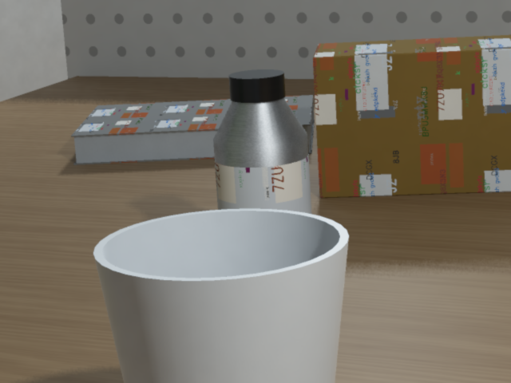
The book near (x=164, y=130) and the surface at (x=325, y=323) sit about 61.9 cm from each other.
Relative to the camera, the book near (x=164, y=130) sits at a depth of 108.9 cm.
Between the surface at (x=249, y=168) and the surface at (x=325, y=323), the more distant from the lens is the surface at (x=249, y=168).
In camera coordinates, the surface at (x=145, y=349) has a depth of 47.7 cm.
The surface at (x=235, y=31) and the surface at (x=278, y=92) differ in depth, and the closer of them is the surface at (x=278, y=92).
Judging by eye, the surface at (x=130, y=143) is 109.1 cm from the camera.
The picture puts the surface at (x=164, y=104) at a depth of 119.9 cm.
